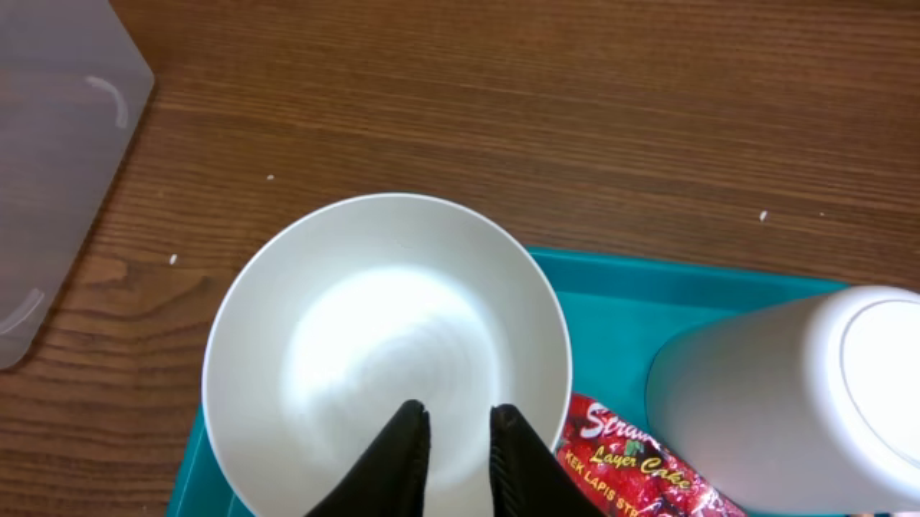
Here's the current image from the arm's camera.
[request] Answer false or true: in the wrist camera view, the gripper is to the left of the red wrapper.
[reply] True.
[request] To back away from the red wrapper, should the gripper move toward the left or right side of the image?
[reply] Left.
